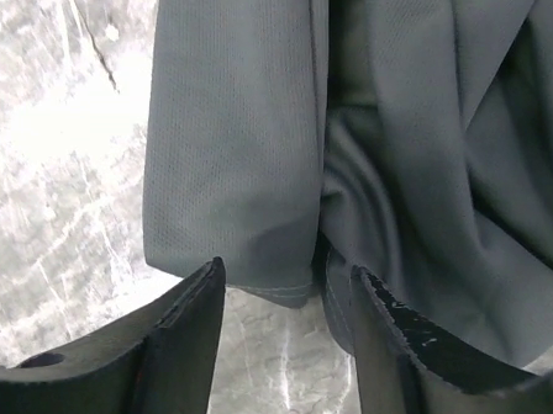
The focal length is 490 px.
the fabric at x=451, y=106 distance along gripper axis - 3.7 centimeters
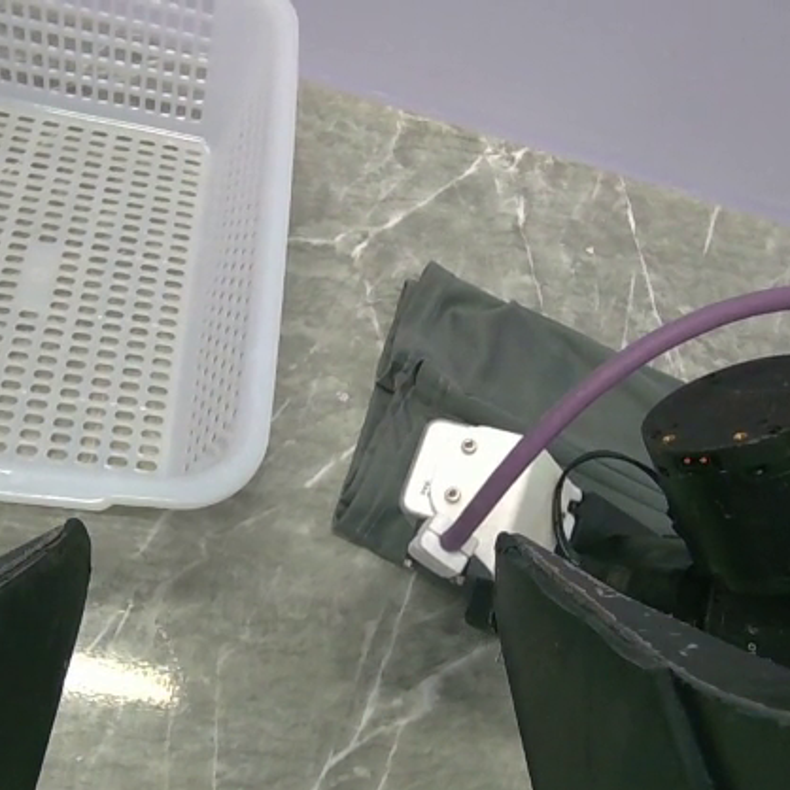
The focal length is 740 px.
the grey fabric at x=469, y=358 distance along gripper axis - 27.0 centimeters
